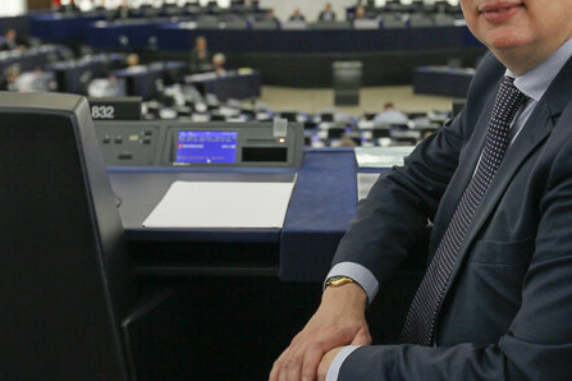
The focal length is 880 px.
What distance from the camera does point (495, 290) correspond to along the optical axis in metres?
1.34

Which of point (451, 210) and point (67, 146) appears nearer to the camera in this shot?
point (67, 146)

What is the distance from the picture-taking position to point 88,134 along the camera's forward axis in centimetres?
142

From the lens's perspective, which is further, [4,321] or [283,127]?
[283,127]

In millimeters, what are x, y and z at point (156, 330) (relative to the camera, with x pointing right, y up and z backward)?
(-245, -266, -1734)

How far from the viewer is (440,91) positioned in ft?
47.7

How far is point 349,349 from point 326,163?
3.81ft

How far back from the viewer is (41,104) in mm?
1371

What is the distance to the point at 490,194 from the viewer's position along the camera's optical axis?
55.0 inches

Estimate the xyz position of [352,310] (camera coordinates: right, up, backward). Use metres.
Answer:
(0.12, -0.22, -1.61)

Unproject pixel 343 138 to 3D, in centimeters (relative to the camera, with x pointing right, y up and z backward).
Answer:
(49, 45, -757)

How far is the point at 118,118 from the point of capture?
261 centimetres

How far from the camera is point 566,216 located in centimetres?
117

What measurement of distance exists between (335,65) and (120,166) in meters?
11.6

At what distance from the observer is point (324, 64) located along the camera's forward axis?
50.2 ft

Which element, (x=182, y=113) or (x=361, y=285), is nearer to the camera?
(x=361, y=285)

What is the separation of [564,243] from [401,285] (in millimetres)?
1190

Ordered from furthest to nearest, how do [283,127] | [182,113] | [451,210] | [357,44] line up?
[357,44], [182,113], [283,127], [451,210]

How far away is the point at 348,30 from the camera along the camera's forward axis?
15.2m

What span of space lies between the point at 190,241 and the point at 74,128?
22.5 inches

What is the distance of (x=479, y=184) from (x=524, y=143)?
0.56 ft

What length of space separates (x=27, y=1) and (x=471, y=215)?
76.1 ft

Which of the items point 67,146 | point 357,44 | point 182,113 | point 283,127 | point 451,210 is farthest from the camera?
point 357,44
